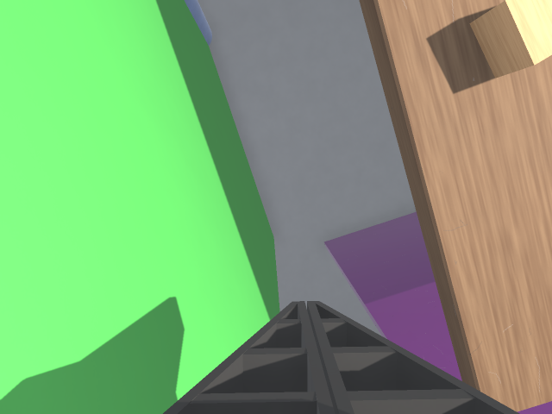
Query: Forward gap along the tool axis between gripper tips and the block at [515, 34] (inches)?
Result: It's 4.5 inches.
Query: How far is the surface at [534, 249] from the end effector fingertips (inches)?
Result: It's 9.6 inches.
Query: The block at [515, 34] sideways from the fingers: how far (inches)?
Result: Maybe 5.4 inches right.
